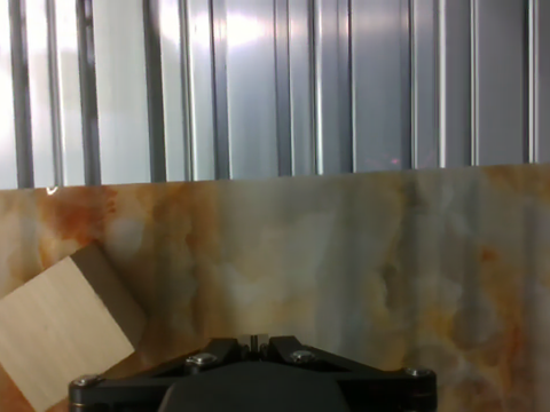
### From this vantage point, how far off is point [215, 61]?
32.2 cm from the camera.

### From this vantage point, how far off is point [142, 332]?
29.9 cm from the camera.

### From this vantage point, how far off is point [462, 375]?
34.7 cm from the camera.

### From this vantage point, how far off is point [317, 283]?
33.3 cm from the camera.

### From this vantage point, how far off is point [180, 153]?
32.3 cm from the camera.

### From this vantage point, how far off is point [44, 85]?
31.4 cm from the camera.

